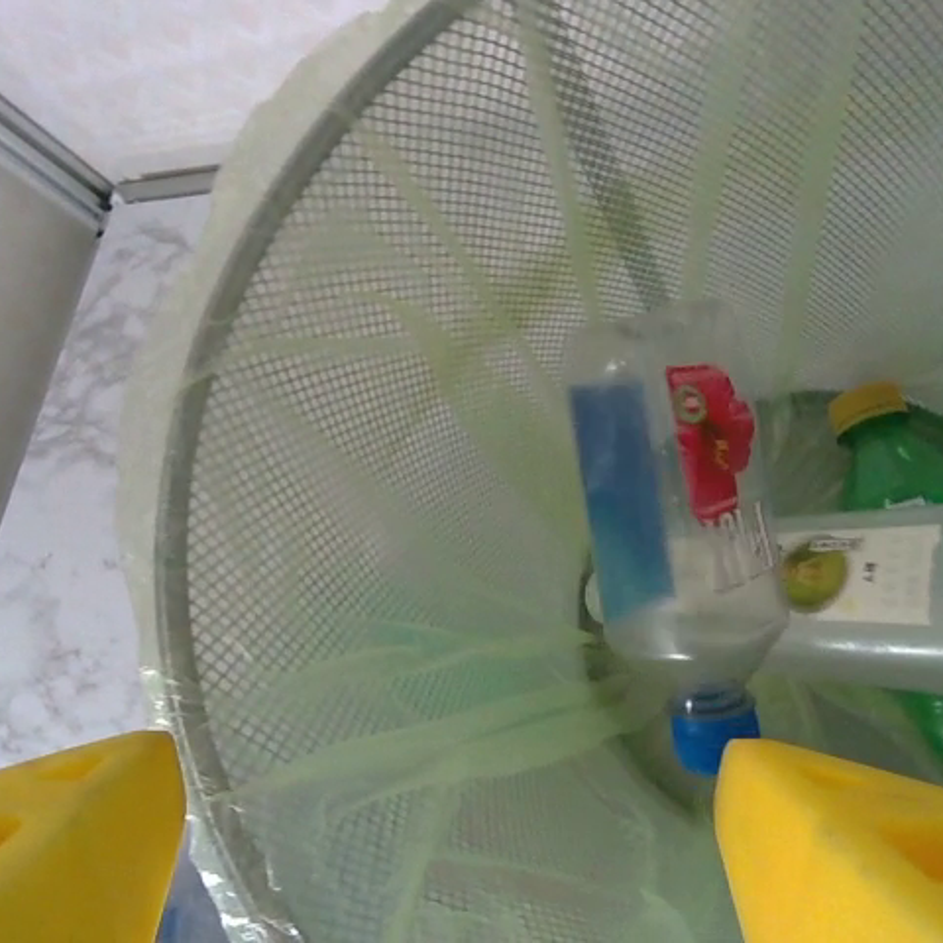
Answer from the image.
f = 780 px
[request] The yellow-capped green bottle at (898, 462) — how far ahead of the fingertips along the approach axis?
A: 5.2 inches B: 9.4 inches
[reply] B
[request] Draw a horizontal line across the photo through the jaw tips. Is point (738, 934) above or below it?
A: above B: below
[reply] B
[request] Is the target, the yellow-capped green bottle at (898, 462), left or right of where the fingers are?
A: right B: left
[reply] A
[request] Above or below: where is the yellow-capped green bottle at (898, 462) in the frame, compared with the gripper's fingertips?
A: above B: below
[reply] A
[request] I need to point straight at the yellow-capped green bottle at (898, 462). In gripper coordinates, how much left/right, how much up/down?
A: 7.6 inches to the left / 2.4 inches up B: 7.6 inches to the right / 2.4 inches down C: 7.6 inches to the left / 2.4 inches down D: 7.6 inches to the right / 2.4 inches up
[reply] B
